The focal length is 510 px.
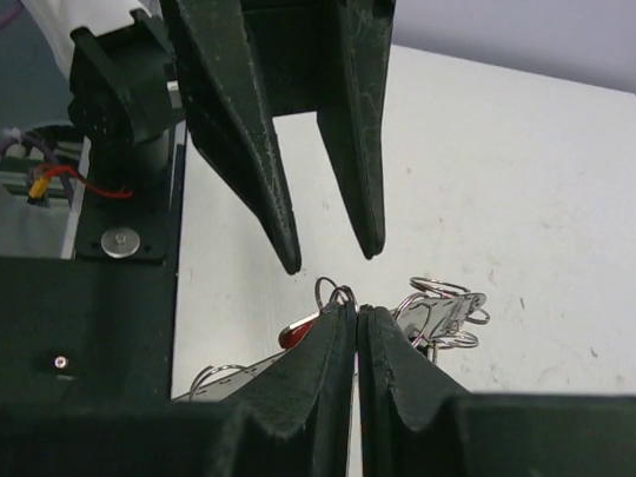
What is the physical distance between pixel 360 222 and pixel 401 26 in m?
0.61

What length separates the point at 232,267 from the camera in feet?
1.52

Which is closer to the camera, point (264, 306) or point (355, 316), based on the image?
point (355, 316)

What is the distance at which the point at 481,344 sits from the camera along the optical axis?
1.590ft

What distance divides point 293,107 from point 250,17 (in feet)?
0.15

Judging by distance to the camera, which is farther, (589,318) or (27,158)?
(589,318)

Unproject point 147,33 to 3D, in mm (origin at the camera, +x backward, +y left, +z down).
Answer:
(-385, 122, -148)

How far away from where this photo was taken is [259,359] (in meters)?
0.42

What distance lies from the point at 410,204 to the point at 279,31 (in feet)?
1.28

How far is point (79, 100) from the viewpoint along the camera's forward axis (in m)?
0.39

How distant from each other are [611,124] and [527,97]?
15.2cm

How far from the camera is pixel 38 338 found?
0.39 metres

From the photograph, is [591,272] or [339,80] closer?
[339,80]

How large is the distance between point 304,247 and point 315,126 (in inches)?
6.40

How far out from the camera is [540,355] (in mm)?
494

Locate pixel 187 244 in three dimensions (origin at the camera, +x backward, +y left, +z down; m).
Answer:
(-0.466, 0.114, 0.006)

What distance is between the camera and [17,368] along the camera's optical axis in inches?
14.83

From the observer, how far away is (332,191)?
54.1cm

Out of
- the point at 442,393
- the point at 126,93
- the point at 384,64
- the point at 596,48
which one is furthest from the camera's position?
the point at 596,48

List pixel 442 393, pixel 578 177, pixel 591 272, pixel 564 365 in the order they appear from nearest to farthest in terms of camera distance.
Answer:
pixel 442 393 → pixel 564 365 → pixel 591 272 → pixel 578 177

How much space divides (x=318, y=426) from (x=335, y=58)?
135 mm

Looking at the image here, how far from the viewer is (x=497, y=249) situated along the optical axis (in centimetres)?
55.6

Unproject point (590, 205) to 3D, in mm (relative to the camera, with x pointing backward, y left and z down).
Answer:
(-637, -356, -43)
